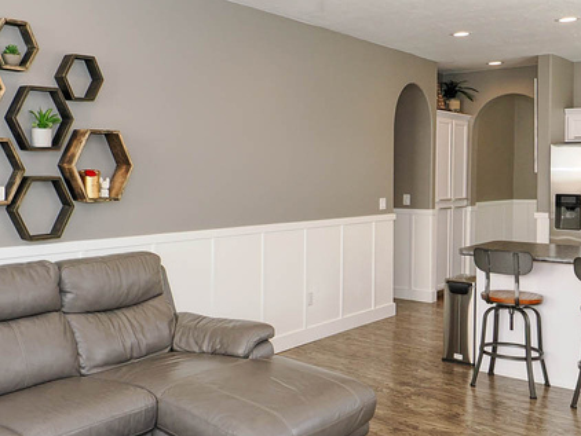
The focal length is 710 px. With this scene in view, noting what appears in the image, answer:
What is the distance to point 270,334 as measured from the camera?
162 inches

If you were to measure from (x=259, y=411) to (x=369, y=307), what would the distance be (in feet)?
13.8

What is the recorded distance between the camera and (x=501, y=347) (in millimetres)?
5481

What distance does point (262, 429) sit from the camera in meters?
3.05

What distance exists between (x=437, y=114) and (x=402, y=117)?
39 centimetres

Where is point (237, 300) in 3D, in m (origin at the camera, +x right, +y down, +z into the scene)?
(-0.43, 0.62, 5.46)

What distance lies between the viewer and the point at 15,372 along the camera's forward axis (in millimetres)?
3185

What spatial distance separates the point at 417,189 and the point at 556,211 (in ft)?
4.60

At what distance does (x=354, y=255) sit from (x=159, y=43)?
311 cm

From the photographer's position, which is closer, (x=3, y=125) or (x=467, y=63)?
(x=3, y=125)

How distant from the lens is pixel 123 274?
394 centimetres

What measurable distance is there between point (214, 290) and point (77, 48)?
2.05 meters

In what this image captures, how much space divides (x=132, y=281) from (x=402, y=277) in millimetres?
5066

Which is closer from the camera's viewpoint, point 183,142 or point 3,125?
point 3,125

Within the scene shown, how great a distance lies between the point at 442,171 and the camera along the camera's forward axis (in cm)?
852

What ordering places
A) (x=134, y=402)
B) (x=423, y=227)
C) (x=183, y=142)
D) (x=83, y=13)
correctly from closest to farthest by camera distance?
(x=134, y=402), (x=83, y=13), (x=183, y=142), (x=423, y=227)

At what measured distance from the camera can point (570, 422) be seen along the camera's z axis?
4.59 metres

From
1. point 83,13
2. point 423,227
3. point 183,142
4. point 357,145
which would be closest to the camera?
point 83,13

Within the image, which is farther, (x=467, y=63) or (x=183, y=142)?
(x=467, y=63)

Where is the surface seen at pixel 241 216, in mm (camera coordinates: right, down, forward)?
(-402, -17, 5492)

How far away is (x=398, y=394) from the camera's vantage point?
501cm

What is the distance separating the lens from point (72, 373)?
348 centimetres

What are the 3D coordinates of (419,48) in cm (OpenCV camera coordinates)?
(126, -174, 743)
